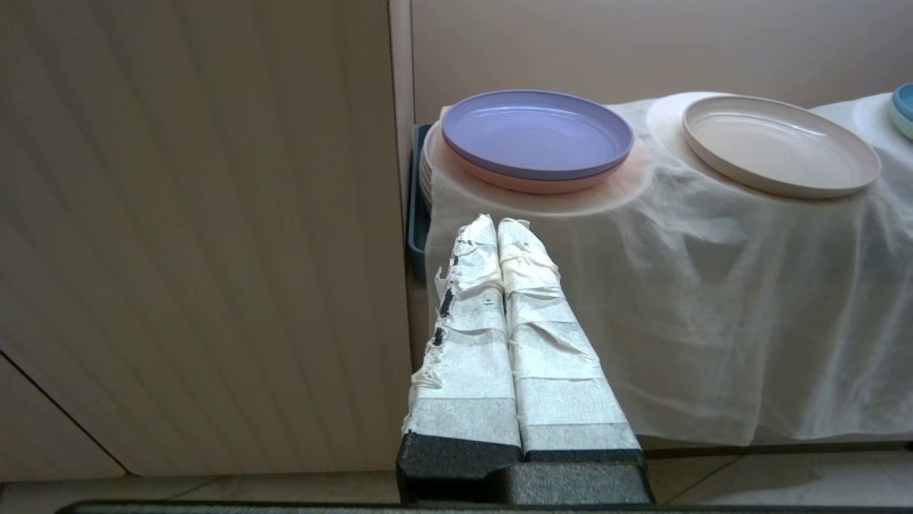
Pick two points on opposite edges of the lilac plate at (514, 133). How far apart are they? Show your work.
True span ≈ 19.9 cm
Endpoints: (442, 129), (633, 141)
Span in the image = √((633 - 442)² + (141 - 129)²) = 191 px
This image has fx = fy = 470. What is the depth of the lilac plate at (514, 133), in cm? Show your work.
Depth = focal length × true span / span in the image = 470 × 19.9 / 191 = 49.0 cm
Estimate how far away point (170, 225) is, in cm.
36.8
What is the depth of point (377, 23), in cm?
27.0
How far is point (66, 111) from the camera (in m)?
0.304
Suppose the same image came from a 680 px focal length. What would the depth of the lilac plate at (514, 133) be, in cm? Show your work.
Depth = focal length × true span / span in the image = 680 × 19.9 / 191 = 70.8 cm
